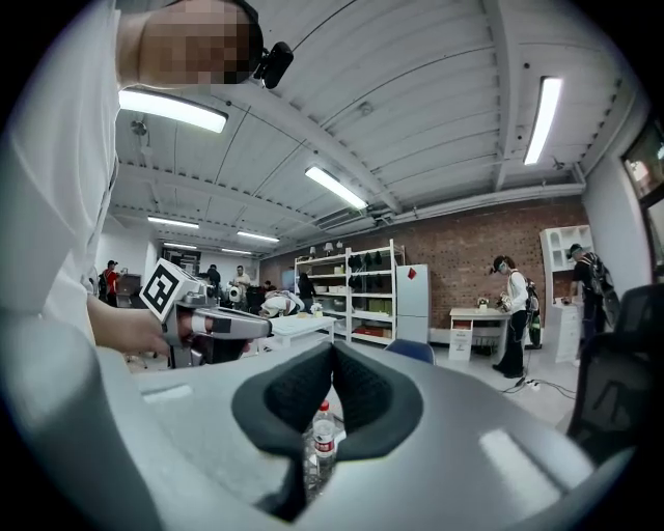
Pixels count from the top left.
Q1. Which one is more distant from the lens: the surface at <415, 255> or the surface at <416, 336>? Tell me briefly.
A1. The surface at <415, 255> lies farther out.

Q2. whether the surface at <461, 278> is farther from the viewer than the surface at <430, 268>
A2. no

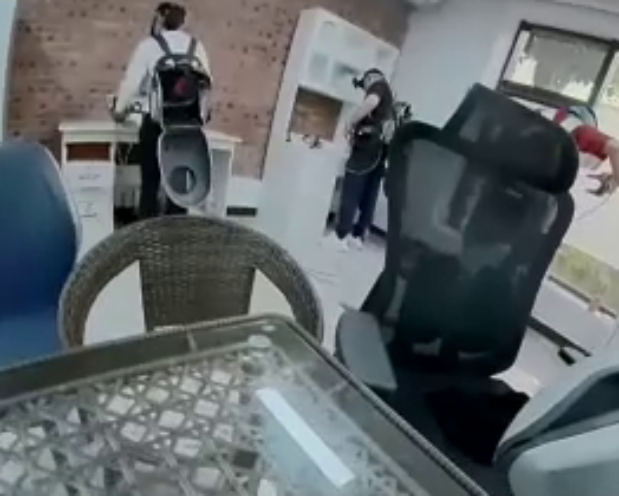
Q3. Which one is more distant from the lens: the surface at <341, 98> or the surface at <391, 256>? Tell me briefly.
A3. The surface at <341, 98> lies farther out.

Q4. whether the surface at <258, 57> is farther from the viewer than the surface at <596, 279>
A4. yes

